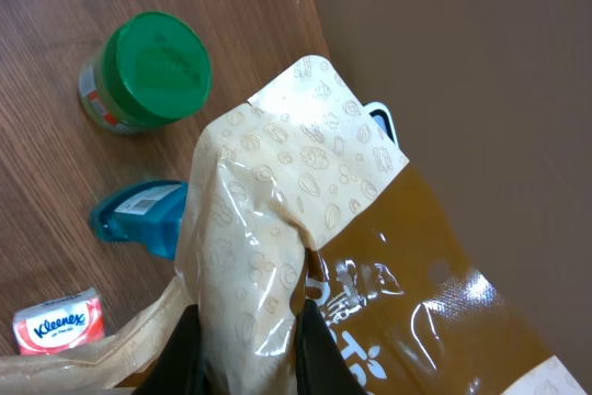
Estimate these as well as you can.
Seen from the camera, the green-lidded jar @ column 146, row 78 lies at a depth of 0.212 metres.
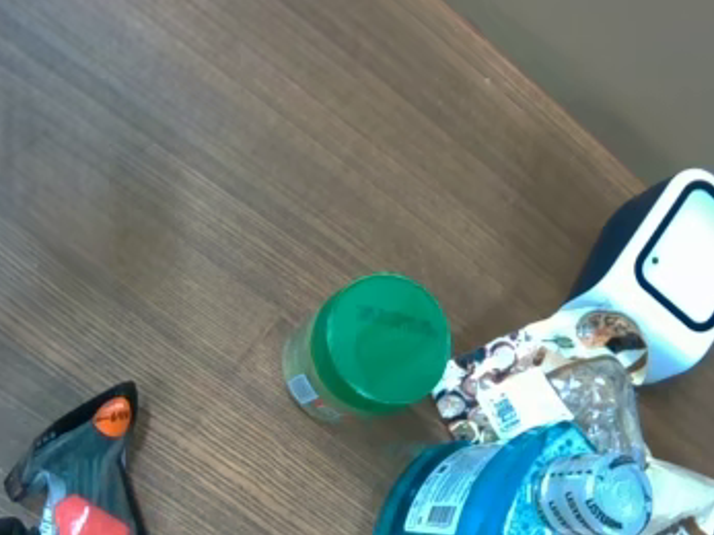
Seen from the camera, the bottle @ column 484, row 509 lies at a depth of 0.282 metres.
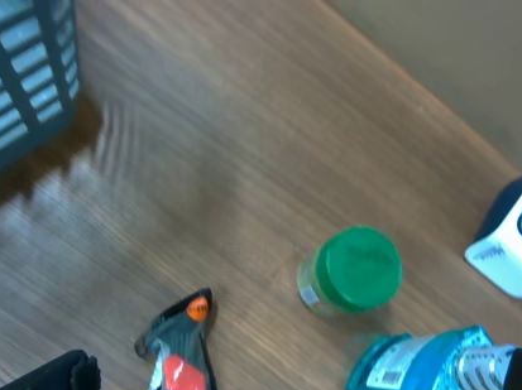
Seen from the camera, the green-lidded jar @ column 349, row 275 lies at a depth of 0.317 metres.
